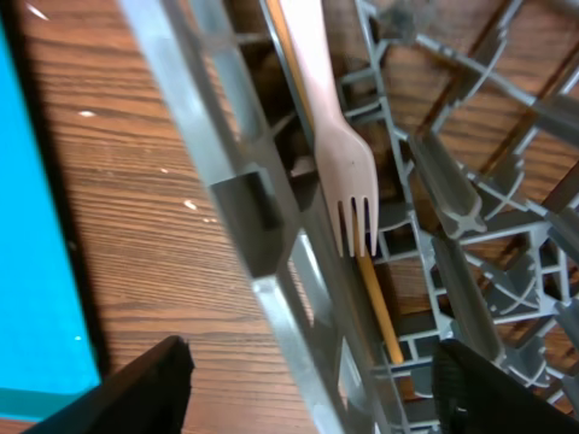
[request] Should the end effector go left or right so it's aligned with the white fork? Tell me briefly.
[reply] Right, I think.
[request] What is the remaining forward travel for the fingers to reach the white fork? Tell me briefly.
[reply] Approx. 83mm.
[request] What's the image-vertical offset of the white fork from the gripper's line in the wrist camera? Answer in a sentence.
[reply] Go 30mm up.
